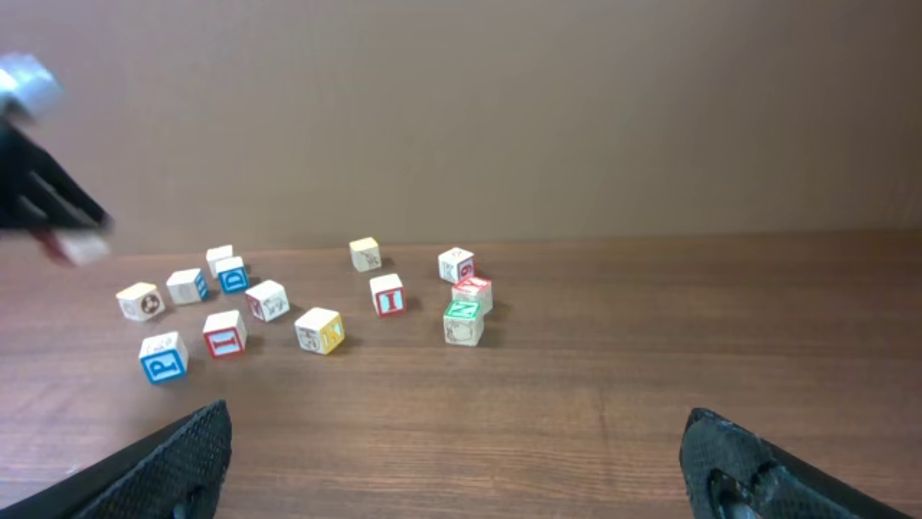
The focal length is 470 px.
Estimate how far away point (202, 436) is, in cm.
8.5
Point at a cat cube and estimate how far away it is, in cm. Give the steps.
Pixel: (267, 297)
Endpoints: (250, 309), (284, 292)
Apparent size = √((284 − 250)² + (309 − 292)²) = 38 px
Physical size ≈ 3.8 cm
Distance = focal length × physical size ÷ apparent size = 470 × 3.8 ÷ 38 = 47.0 cm
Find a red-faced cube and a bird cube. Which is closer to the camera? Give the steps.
Red-faced cube: pixel (389, 297), depth ≈ 47.8 cm
Bird cube: pixel (319, 326), depth ≈ 42.1 cm
Comparison: 42.1 < 47.8
Closer to the camera: bird cube
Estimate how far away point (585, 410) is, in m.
0.344
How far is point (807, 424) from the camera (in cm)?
31.4
